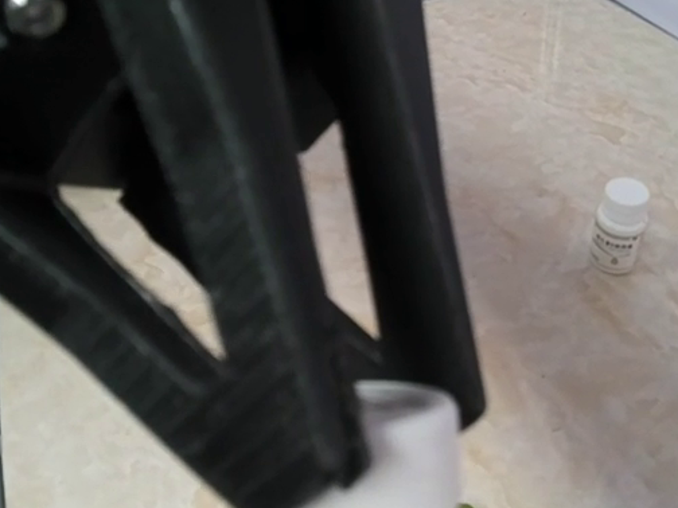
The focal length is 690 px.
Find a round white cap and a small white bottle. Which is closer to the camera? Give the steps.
Round white cap: pixel (409, 492), depth: about 6.8 cm
Small white bottle: pixel (622, 215), depth: about 41.5 cm
Compare the depths: 6.8 < 41.5
Closer to the camera: round white cap
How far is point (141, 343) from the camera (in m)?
0.074
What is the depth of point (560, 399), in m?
0.376
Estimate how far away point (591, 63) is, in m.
0.665
